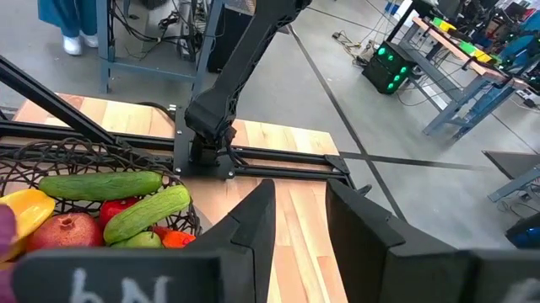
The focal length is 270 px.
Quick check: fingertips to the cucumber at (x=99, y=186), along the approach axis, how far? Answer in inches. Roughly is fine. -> It's 10 in.
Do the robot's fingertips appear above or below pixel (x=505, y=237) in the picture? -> The robot's fingertips appear above pixel (x=505, y=237) in the picture.
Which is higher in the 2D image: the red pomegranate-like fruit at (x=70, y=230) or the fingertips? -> The fingertips are higher in the 2D image.
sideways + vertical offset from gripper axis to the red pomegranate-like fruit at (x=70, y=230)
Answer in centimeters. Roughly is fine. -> Aligning the claw with the red pomegranate-like fruit at (x=70, y=230) in the tool frame takes 26 cm left and 15 cm down.
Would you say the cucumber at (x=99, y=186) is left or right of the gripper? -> It's left for the cucumber at (x=99, y=186).
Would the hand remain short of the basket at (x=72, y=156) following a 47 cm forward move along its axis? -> No
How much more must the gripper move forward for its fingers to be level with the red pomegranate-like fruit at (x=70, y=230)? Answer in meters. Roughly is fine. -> Around 0.18 m to go.
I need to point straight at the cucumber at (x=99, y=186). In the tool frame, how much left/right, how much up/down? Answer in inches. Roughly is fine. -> The in-plane displacement from the gripper axis to the cucumber at (x=99, y=186) amounts to 10 in left and 5 in down.
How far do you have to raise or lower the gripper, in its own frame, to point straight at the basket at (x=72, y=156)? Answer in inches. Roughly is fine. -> The gripper's vertical error to the basket at (x=72, y=156), expressed in its own frame, is 4 in down.
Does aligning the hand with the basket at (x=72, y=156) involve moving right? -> No
